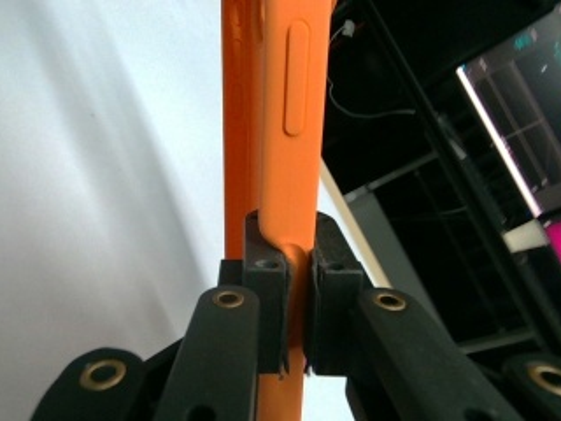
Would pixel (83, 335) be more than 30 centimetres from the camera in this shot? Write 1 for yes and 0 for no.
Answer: 0
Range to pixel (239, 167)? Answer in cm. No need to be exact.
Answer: 12
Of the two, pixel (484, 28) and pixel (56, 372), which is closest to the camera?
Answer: pixel (56, 372)
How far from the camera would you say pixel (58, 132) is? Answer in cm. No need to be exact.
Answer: 17
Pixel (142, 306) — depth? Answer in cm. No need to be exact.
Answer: 16
